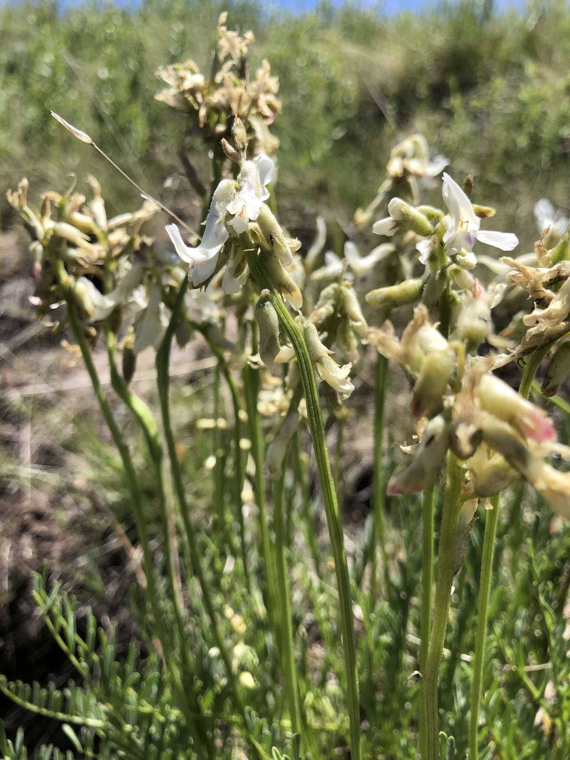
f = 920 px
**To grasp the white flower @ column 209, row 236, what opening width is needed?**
0.5 inches

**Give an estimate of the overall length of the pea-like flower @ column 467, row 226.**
0.8 inches

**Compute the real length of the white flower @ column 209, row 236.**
0.8 inches

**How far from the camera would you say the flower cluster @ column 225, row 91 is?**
9.0 inches

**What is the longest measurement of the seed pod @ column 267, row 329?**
0.6 inches

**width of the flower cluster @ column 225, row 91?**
1.3 inches

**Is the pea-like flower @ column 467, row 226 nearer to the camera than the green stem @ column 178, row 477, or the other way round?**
the pea-like flower

